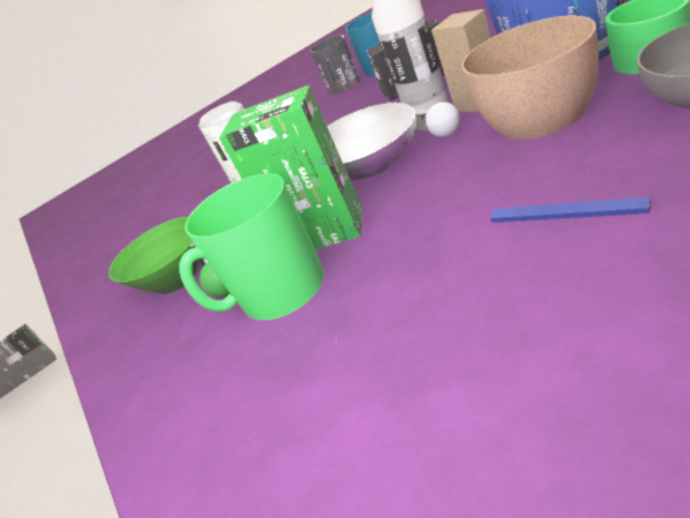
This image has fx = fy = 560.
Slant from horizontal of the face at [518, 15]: 85 degrees
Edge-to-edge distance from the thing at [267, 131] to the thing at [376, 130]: 1.0in
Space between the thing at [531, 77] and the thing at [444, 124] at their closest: 1.1in
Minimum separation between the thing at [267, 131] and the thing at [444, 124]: 5.2in
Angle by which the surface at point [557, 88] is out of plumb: 5 degrees
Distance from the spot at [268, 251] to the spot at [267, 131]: 4.4in
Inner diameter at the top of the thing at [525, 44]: 5.0in
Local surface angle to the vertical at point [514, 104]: 7 degrees
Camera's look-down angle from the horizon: 32 degrees
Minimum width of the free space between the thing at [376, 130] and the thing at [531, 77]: 2.5in
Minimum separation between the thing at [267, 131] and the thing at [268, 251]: 0.2in
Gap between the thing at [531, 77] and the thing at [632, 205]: 4.7in
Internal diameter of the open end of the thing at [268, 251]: 3.6in
